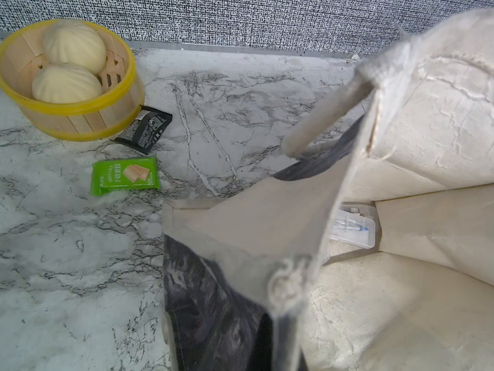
To be in the horizontal centre of the wrist-camera image, the black packet at pixel (143, 132) would need to be nudged to the right.
The basket at pixel (94, 118) is offset from the green packet at pixel (133, 174), in the camera's directions, by 5.0cm left, 7.0cm up and 0.6cm back.
